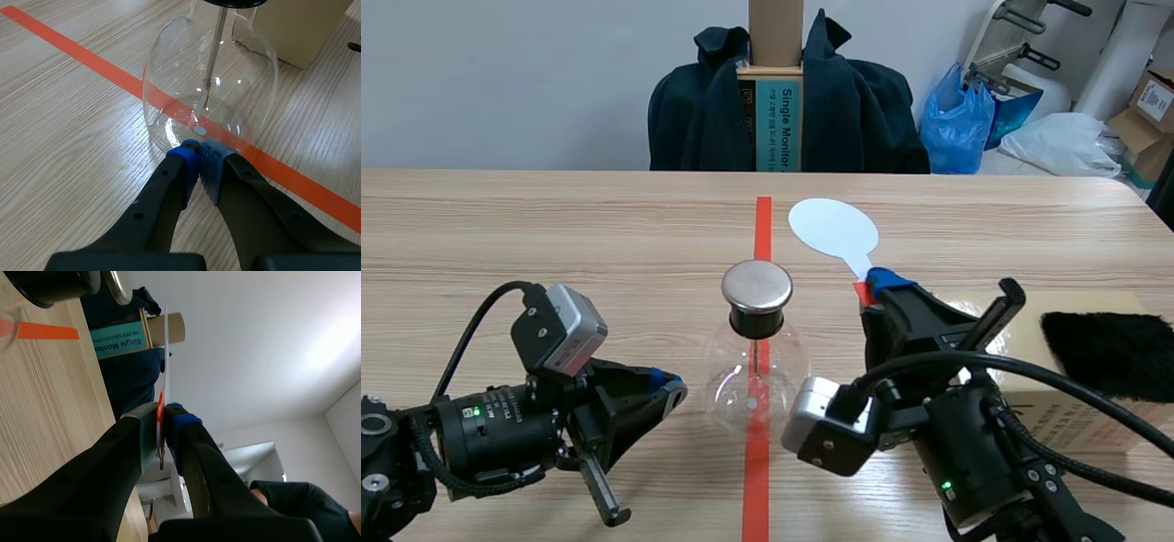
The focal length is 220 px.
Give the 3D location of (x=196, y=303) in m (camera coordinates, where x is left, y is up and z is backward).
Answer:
(-0.055, 0.461, -1.001)

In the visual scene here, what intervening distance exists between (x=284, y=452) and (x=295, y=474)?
22.8 cm

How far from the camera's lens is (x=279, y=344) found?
1.301 m

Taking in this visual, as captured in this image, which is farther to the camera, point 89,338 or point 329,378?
point 329,378

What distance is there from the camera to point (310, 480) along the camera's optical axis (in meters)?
2.104

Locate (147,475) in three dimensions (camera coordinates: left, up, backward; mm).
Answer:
(390, -752, -2354)

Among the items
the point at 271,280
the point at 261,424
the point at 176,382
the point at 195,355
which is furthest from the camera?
the point at 261,424

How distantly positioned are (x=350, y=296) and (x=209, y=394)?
99.3 cm

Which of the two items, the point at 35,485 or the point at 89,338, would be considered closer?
the point at 35,485

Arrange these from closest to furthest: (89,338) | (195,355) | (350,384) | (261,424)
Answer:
(89,338) < (195,355) < (350,384) < (261,424)

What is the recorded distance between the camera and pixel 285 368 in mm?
1517

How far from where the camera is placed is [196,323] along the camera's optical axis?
1.097m

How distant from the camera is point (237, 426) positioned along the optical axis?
229.7 cm

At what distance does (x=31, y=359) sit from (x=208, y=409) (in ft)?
5.525

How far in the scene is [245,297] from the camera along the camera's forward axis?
39.55 inches

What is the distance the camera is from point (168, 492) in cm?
215.7

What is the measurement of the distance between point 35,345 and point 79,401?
0.370 ft

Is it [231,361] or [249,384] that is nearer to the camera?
[231,361]

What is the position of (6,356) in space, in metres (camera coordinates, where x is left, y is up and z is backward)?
(0.187, 0.051, -0.229)

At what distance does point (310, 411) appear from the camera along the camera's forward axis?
7.248ft

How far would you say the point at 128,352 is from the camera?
540mm

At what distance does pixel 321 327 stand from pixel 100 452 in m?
1.470

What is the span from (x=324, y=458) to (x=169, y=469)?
61.07 inches
